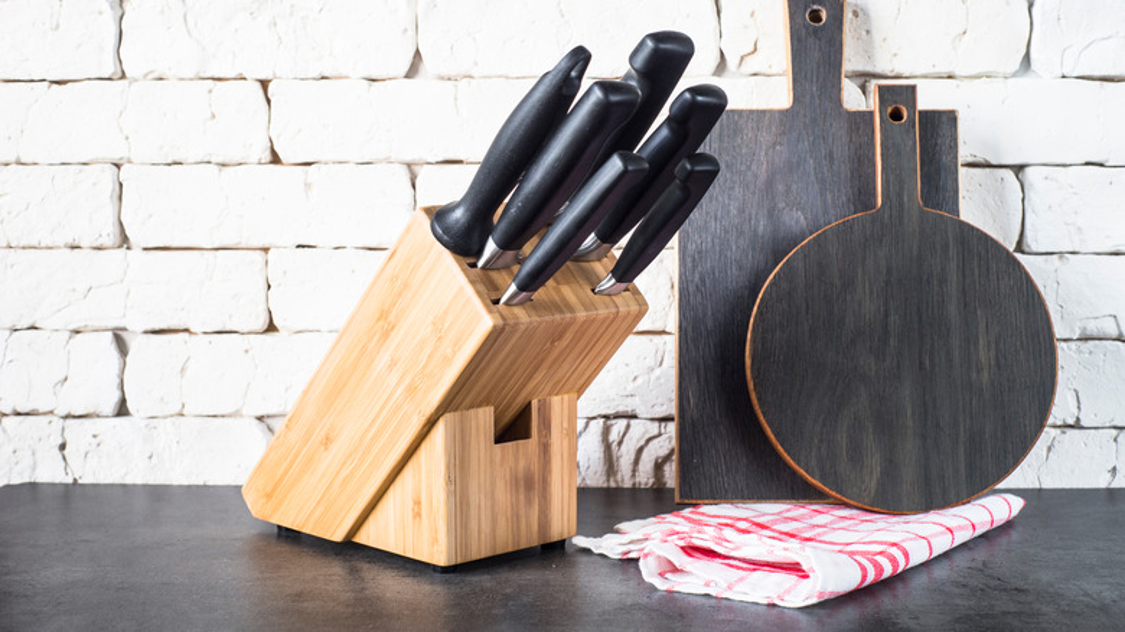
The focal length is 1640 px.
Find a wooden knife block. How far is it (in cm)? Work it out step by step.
Position in the image: (444, 410)
Edges: (292, 528), (612, 266)
Apparent size = sqrt((612 - 292)^2 + (528 - 266)^2) = 414 px
Real size ≈ 24.9 cm
Distance = focal length * real size / apparent size = 1640 * 24.9 / 414 = 98.6 cm
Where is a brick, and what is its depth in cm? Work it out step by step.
Position in the image: (266, 205)
Edges: (121, 205), (413, 202)
Apparent size = sqrt((413 - 121)^2 + (205 - 202)^2) = 292 px
Real size ≈ 22.4 cm
Distance = focal length * real size / apparent size = 1640 * 22.4 / 292 = 125.8 cm
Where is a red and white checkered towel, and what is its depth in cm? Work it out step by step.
Position in the image: (791, 546)
Edges: (579, 546), (1020, 507)
Apparent size = sqrt((1020 - 579)^2 + (546 - 507)^2) = 443 px
Real size ≈ 26.8 cm
Distance = focal length * real size / apparent size = 1640 * 26.8 / 443 = 99.2 cm
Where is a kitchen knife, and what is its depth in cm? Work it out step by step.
Position in the image: (509, 156)
Edges: (447, 247), (583, 46)
Apparent size = sqrt((583 - 447)^2 + (247 - 46)^2) = 243 px
Real size ≈ 13.2 cm
Distance = focal length * real size / apparent size = 1640 * 13.2 / 243 = 89.1 cm
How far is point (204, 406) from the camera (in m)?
1.266
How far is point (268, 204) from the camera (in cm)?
125.6
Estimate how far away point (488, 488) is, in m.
0.982
